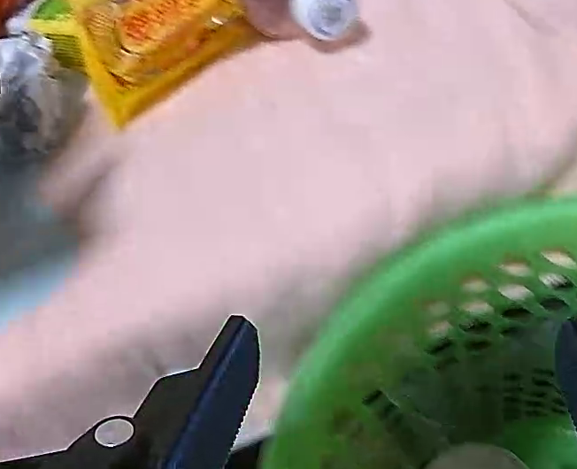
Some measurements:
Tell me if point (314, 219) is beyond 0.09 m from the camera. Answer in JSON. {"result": true}
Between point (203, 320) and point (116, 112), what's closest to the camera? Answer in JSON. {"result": "point (203, 320)"}
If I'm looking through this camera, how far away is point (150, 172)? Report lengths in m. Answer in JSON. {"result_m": 0.256}
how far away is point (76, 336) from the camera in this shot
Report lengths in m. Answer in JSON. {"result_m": 0.211}
